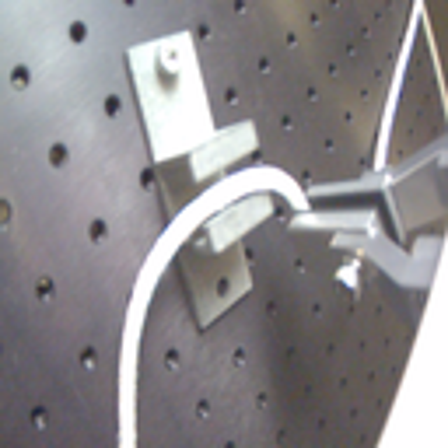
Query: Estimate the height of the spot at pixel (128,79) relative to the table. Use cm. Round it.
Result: 0 cm
